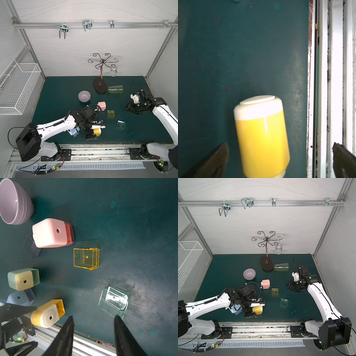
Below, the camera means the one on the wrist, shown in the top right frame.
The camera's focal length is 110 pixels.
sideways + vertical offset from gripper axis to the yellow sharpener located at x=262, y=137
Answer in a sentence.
The move is 16mm to the left and 12mm up.
